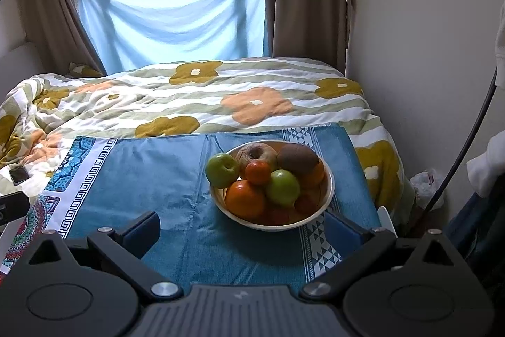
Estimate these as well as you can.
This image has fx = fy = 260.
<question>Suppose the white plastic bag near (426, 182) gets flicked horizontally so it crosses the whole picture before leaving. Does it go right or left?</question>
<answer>left</answer>
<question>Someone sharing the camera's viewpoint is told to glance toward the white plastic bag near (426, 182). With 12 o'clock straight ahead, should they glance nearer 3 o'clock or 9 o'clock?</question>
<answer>3 o'clock</answer>
